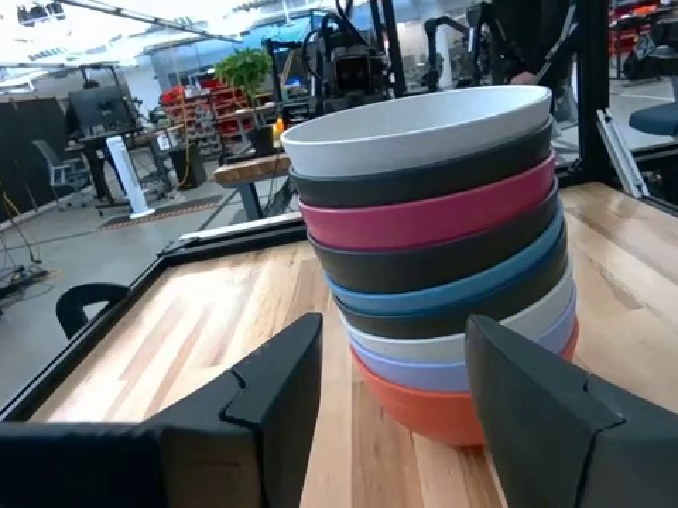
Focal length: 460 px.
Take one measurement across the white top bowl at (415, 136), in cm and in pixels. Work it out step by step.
Real span ≈ 12.8 cm
Edges: (287, 153), (550, 108)
Span in the image = √((550 - 287)² + (153 - 108)²) = 267 px
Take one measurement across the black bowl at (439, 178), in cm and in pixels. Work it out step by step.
Real span ≈ 12.5 cm
Edges: (300, 194), (549, 147)
Span in the image = √((549 - 300)² + (194 - 147)²) = 253 px
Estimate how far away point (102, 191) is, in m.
5.502
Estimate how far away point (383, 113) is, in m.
0.322
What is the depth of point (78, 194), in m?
5.568
